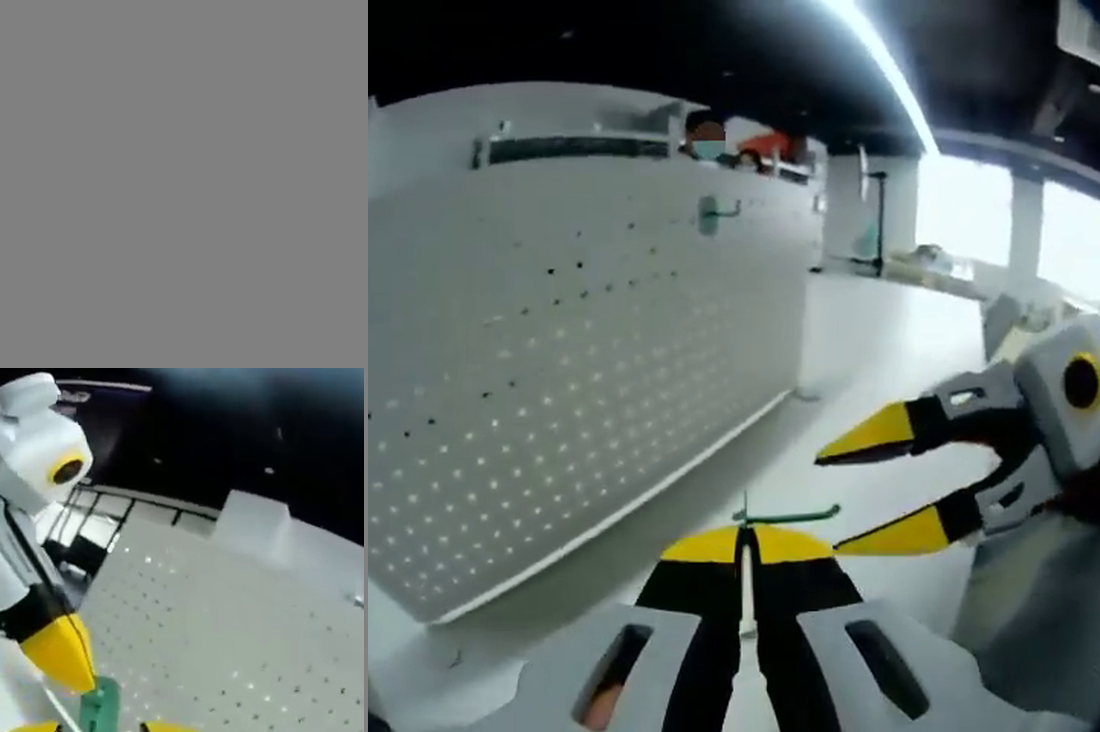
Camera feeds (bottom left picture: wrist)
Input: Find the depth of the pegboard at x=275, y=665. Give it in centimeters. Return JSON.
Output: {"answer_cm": 28.0}
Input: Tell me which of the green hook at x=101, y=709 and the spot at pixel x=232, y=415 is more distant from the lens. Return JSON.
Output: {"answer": "spot at pixel x=232, y=415"}
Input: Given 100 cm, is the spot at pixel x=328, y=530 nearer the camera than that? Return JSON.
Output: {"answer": false}
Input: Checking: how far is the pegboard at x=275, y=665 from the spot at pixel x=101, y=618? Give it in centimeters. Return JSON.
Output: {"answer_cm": 28.2}
